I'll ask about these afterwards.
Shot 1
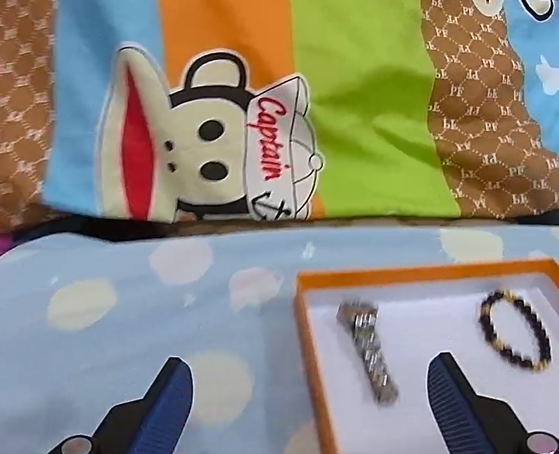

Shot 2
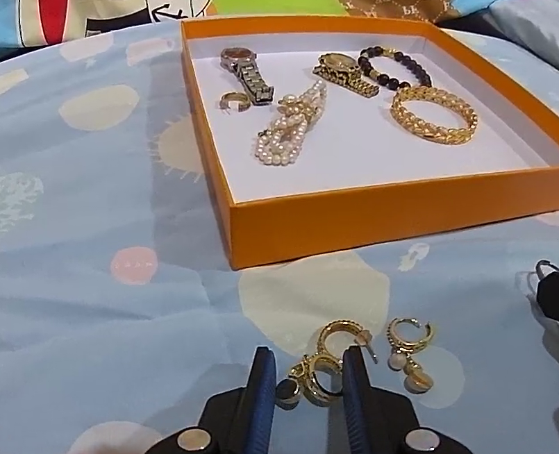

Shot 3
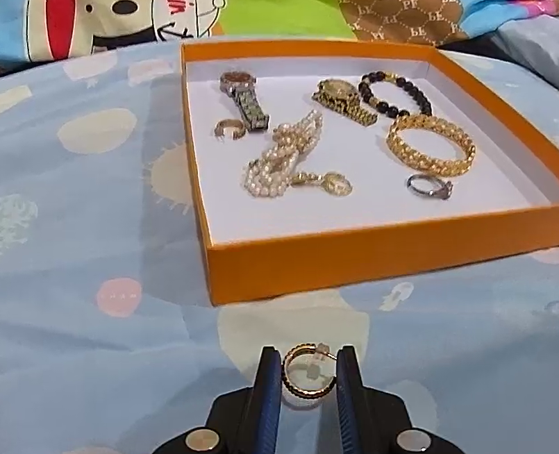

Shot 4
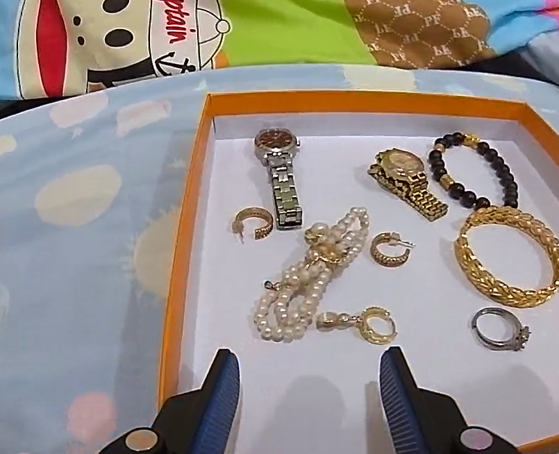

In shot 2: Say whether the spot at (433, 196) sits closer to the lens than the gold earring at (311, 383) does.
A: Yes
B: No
B
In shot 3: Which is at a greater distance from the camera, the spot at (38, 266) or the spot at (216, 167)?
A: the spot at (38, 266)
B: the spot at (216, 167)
B
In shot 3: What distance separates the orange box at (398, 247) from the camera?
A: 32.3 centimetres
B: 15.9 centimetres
B
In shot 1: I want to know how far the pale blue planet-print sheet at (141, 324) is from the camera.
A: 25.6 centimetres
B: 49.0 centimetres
A
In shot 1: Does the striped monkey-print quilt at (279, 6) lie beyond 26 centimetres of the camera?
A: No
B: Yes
B
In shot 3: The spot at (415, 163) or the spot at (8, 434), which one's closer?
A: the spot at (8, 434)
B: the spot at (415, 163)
A
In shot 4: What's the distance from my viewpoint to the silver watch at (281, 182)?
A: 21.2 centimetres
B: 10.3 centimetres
A
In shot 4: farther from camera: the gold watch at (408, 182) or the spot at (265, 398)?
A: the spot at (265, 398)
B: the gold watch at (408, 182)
B
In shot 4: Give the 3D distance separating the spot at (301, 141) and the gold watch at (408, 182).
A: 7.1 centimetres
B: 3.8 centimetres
A
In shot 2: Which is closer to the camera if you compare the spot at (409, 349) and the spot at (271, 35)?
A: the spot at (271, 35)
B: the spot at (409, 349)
B
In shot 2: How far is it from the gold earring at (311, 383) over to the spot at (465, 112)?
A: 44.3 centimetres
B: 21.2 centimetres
B
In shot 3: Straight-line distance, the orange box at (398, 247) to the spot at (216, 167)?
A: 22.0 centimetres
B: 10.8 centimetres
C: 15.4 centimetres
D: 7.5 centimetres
B
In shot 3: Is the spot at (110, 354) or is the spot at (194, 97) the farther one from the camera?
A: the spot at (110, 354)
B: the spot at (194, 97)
B
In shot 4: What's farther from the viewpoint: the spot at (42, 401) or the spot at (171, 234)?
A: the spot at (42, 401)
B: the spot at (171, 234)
B
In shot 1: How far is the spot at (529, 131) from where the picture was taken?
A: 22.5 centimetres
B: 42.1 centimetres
B
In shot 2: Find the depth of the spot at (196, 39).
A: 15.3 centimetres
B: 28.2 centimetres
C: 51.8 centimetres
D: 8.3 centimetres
B
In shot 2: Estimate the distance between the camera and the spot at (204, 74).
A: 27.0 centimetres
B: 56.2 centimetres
A
